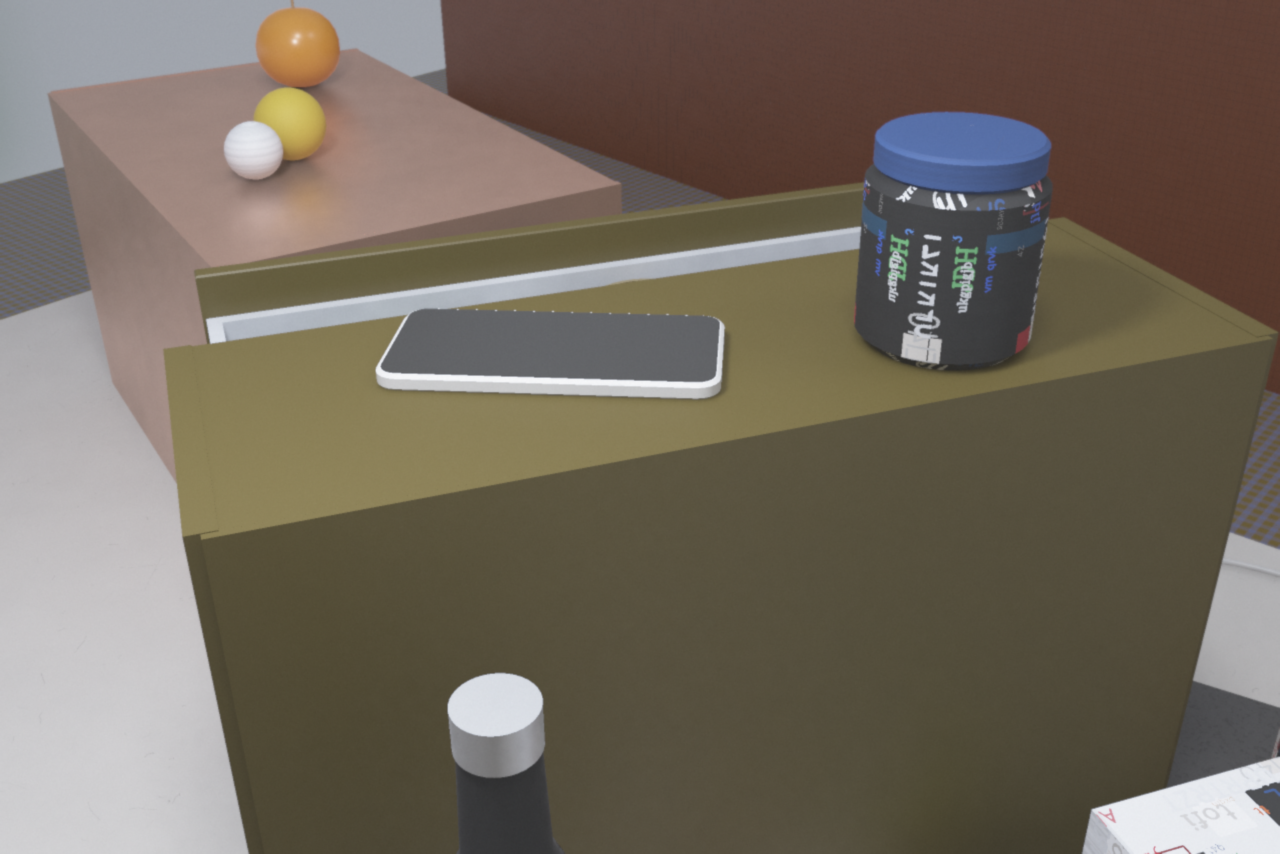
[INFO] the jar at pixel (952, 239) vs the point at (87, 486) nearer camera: jar at pixel (952, 239)
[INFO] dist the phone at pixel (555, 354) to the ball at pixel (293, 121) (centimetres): 45.3
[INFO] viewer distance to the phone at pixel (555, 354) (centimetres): 59.0
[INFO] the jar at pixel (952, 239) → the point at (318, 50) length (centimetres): 74.0
